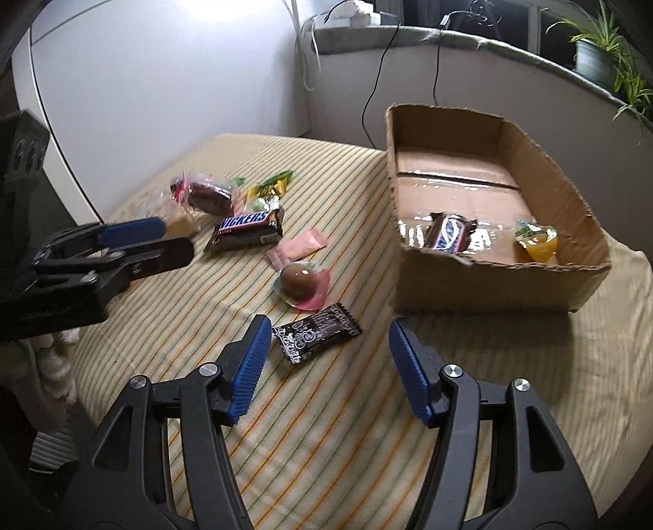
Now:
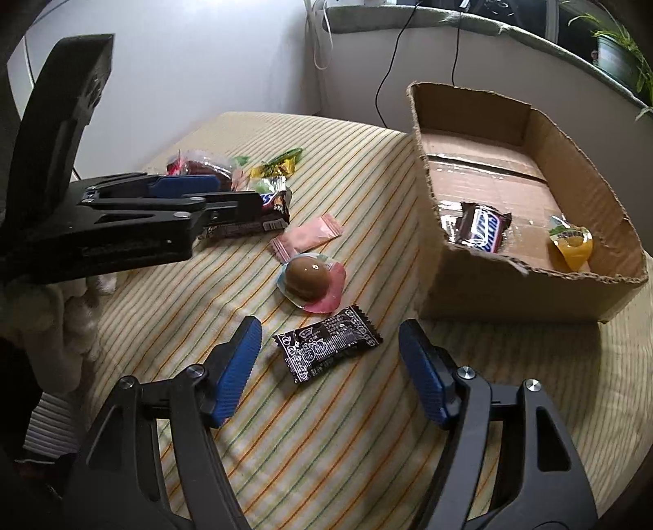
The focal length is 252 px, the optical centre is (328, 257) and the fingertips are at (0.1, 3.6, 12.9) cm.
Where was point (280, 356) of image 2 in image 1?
[277, 345]
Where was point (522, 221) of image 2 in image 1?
[490, 226]
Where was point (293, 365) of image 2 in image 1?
[288, 351]
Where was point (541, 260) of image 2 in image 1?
[508, 259]
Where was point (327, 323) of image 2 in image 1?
[315, 316]
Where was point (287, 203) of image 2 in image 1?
[280, 219]
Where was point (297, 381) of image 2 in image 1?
[291, 364]
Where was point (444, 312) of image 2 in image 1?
[414, 305]
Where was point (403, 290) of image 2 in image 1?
[380, 290]
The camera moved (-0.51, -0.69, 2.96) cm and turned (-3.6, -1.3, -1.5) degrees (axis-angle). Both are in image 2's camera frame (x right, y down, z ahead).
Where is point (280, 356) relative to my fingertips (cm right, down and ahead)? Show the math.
In image 1: (277, 345)
Lens distortion: small
Corrected for the turn = (277, 345) rotated by (3.6, 1.3, 1.5) degrees = (282, 326)
Disparity in y = 326 - 356 = -30 px
Pixels from centre = 326 - 257 = 69 px
Depth = (focal length * move down - pixels from centre * move ahead) / disparity = (252 * (-0.69) - 69 * 2.96) / (-30) = (-173.88 - 204.24) / (-30) = -378.12 / (-30) = 12.6 cm
Right of the camera: about -2.6 cm
Down from the camera: about 5.3 cm
From the fingertips = (right, down, depth) - fingertips = (-2.6, 5.3, 12.6) - (0.1, 3.6, 12.9) = (-2.7, 1.7, -0.3) cm
Is that point where the fingertips would close? maybe
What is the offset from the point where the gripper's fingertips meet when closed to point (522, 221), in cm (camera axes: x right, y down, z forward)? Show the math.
In image 1: (490, 226)
Lens distortion: too large to triangulate
Depth: about 15.9 cm
Right of the camera: about 15.8 cm
Down from the camera: about -2.9 cm
From the fingertips = (right, down, depth) - fingertips = (15.8, -2.9, 15.9) - (0.1, 3.6, 12.9) = (15.7, -6.5, 3.0) cm
Is that point where the fingertips would close? no
